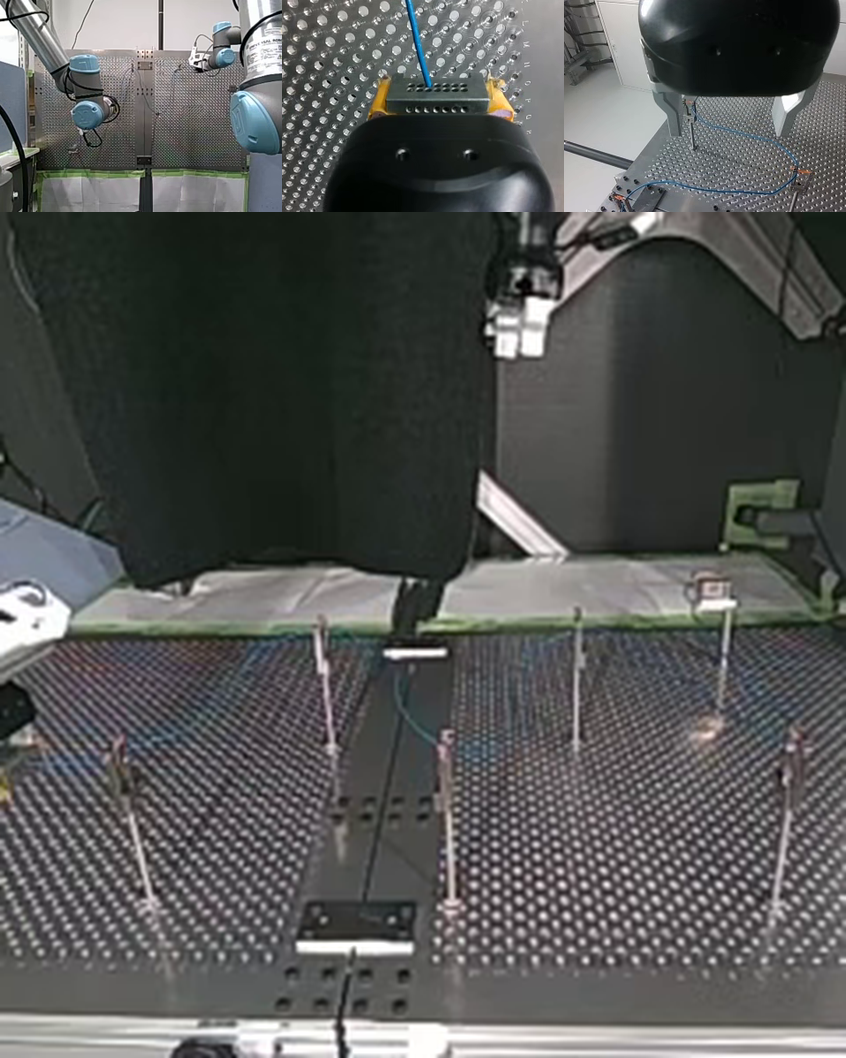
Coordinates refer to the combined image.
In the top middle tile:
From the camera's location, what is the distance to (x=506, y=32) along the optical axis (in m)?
0.248

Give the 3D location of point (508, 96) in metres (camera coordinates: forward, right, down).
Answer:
(0.279, 0.091, -0.010)

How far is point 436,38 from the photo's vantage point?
0.253 meters

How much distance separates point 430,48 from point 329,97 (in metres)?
0.121

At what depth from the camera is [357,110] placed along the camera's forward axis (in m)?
0.294

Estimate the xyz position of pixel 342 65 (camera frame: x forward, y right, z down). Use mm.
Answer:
(269, -81, -41)

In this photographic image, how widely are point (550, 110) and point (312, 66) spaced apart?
0.255m

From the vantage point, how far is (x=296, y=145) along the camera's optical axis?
317 millimetres

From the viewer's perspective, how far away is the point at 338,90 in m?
0.283

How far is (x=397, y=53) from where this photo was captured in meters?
0.262

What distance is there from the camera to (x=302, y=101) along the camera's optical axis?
289mm

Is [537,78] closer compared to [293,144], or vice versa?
[537,78]

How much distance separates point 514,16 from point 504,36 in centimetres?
1.9

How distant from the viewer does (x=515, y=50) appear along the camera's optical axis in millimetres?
256

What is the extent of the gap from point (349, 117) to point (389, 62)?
0.081 metres

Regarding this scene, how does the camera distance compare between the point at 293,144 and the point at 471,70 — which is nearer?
the point at 471,70
